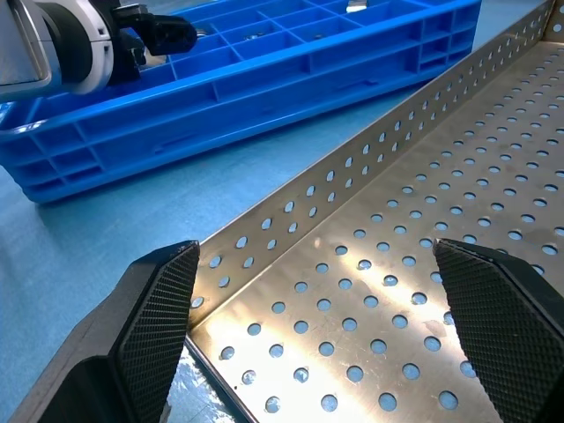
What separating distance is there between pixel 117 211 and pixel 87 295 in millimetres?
69

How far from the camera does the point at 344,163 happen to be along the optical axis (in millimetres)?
192

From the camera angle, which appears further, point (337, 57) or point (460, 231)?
point (337, 57)

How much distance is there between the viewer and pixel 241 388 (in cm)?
14.2

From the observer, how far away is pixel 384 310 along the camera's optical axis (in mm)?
157

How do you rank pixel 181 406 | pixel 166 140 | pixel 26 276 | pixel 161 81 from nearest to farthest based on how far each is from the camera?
pixel 181 406, pixel 26 276, pixel 166 140, pixel 161 81

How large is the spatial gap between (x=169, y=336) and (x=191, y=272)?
21 millimetres

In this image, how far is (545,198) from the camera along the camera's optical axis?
18.8 centimetres

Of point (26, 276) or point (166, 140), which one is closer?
point (26, 276)

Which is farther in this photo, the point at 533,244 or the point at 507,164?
the point at 507,164

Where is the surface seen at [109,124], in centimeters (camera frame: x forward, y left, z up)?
(23.5, 11.3, 5.8)

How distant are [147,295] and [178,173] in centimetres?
20.5

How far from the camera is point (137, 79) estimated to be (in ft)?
0.99

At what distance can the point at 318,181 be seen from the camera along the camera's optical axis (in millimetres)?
183

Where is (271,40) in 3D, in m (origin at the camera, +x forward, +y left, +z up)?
(0.343, 0.004, 0.168)

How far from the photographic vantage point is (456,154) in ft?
0.74

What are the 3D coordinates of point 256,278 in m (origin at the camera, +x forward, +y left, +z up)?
(0.181, 0.010, -0.035)

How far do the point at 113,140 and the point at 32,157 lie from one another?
5.1 cm

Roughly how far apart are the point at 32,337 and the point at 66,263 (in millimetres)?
49

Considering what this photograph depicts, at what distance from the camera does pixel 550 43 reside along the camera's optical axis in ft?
1.01

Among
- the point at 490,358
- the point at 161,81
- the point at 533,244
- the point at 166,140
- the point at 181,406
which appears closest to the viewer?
the point at 490,358

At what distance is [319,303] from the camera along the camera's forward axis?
0.17 metres

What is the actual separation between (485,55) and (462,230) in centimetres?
15.1
